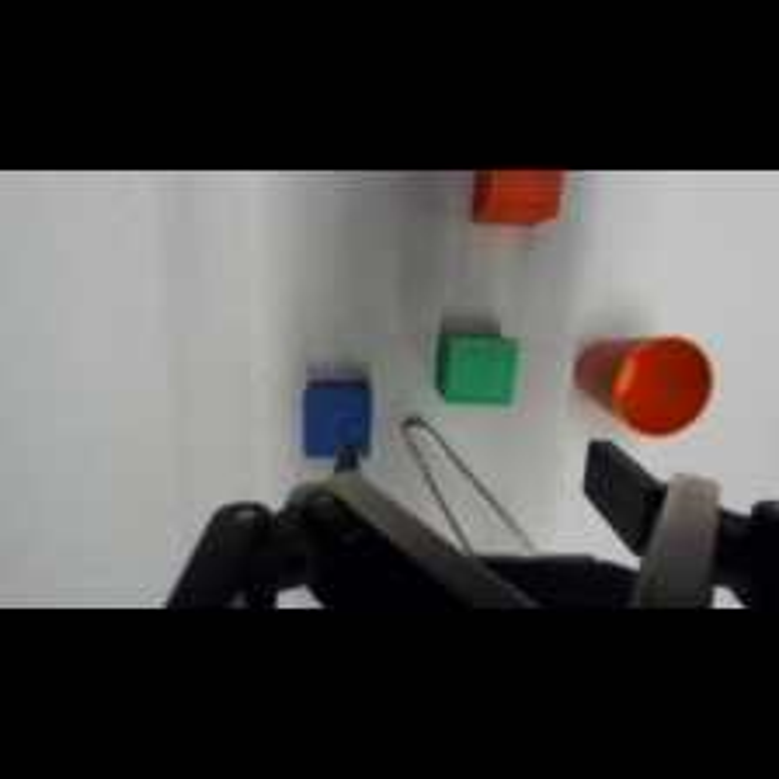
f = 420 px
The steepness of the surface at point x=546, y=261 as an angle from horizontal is 0 degrees.
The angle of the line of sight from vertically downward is 12 degrees.
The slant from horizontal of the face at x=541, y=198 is 4 degrees.
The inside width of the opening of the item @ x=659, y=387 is 7.5 centimeters.
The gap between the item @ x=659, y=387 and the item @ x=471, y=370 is 6.8 centimeters.
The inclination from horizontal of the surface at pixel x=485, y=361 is 4 degrees.
